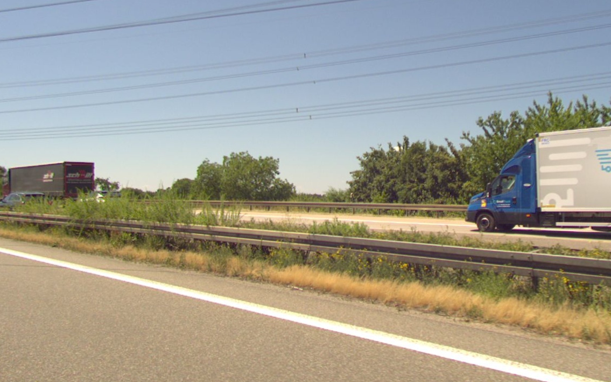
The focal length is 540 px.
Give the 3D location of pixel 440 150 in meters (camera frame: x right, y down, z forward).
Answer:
(8.77, -2.55, 34.42)

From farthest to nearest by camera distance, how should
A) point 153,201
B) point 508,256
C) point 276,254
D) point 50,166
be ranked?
point 50,166 → point 153,201 → point 276,254 → point 508,256

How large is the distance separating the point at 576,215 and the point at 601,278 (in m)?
12.1

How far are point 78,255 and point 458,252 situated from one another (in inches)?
371

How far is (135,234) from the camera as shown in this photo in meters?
14.0

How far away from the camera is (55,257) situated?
12.2m

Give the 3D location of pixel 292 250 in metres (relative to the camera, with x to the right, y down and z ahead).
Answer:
(-0.22, 1.02, 9.60)

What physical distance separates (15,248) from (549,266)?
43.9 ft

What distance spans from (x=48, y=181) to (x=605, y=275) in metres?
50.5

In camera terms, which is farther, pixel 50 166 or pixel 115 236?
pixel 50 166

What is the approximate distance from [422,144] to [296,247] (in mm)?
28301

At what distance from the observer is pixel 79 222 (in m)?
16.4

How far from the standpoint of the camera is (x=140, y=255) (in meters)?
12.0

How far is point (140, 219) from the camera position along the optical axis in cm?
1385

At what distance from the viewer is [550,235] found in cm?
1791

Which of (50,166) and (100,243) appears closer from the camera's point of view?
(100,243)

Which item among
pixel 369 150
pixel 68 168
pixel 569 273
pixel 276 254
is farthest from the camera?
pixel 68 168

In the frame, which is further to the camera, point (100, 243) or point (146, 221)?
point (100, 243)

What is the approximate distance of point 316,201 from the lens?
1545 inches

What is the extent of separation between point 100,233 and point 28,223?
4.67m

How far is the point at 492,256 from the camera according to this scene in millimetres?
6993

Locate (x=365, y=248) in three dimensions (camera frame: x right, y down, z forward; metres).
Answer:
(0.97, 0.89, 8.59)

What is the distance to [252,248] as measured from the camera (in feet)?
35.9
